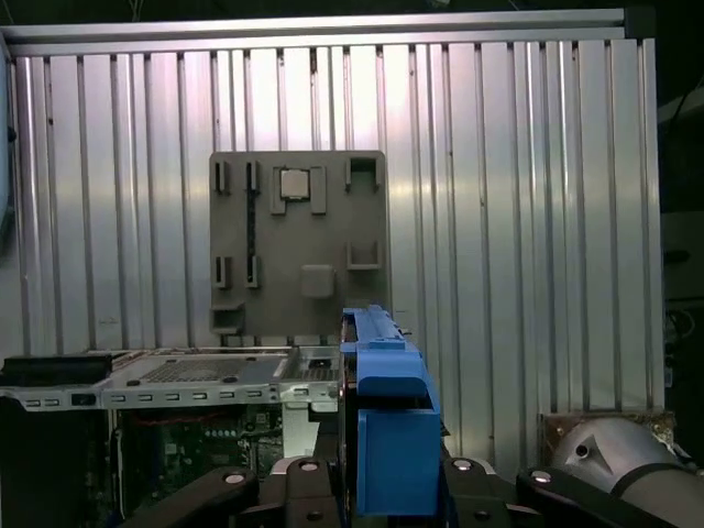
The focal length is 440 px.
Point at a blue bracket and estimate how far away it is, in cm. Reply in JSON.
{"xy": [399, 446], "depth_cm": 11.1}
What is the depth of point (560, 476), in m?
0.110
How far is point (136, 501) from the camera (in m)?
0.455
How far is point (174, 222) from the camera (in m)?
0.523
